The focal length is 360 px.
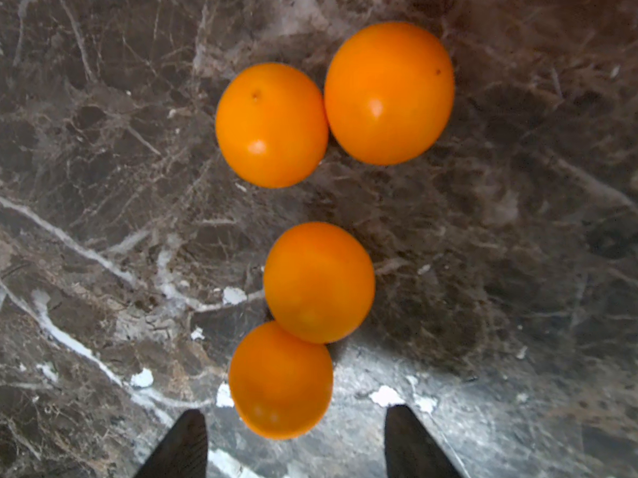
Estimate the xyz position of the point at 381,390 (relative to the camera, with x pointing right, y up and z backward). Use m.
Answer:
(0.021, -0.049, -0.129)

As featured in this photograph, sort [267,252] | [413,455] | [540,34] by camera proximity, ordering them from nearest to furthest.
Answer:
[413,455]
[540,34]
[267,252]

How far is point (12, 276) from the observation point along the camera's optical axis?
0.162m

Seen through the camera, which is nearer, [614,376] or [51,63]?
[614,376]

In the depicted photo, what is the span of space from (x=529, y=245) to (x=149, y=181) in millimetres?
133

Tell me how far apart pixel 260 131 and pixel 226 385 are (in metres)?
0.097

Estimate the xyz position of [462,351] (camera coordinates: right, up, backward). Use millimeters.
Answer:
(45, -33, -120)

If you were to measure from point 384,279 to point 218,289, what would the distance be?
2.46 inches

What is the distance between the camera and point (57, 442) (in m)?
0.172

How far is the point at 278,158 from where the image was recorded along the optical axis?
96 mm

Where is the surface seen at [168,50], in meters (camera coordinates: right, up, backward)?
(-0.055, 0.065, -0.126)

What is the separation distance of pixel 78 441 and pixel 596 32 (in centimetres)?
24.5

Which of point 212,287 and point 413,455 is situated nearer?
point 413,455

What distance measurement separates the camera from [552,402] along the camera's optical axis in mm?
117

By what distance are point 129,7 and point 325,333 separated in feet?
0.427

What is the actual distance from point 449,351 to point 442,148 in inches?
2.37

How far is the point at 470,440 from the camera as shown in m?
0.125

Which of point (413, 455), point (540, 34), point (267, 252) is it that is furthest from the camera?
point (267, 252)

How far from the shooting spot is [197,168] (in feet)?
0.430

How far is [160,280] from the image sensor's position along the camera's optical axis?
14.3 centimetres

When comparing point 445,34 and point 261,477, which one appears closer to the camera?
point 445,34

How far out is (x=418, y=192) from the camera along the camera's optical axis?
0.115m

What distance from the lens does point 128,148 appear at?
0.136 m
